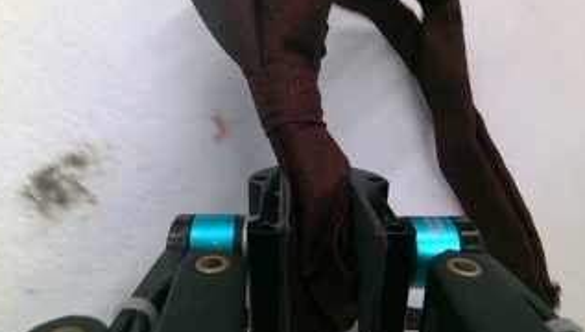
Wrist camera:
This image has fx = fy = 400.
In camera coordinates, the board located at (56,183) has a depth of 5in.
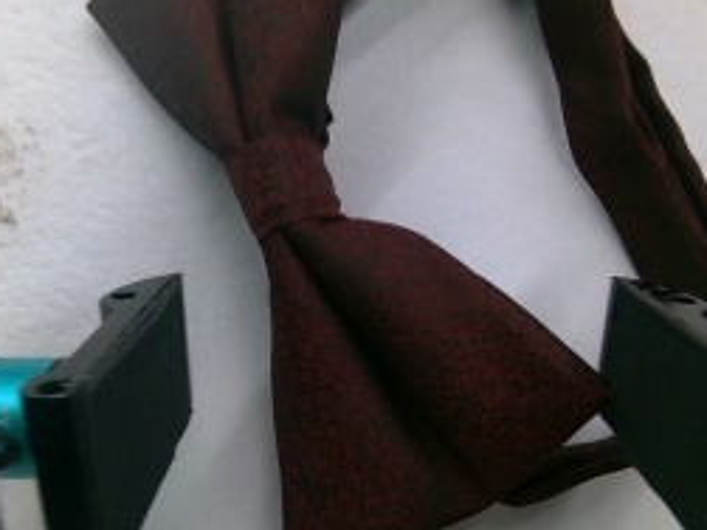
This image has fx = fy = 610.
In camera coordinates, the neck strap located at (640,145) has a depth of 5in.
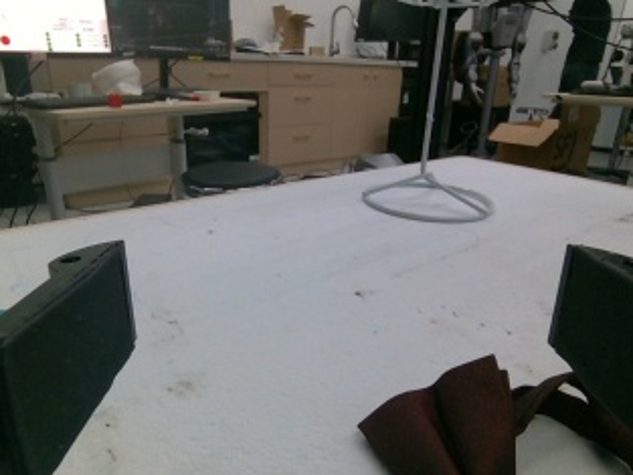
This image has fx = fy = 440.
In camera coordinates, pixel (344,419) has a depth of 7in.
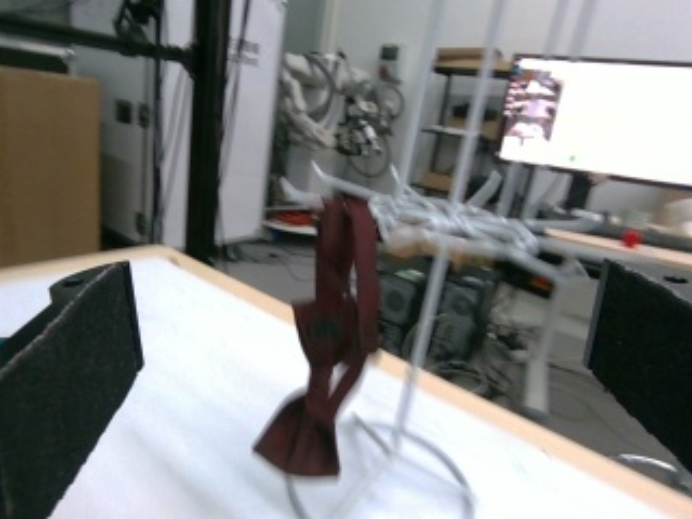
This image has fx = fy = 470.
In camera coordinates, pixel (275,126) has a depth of 120in.
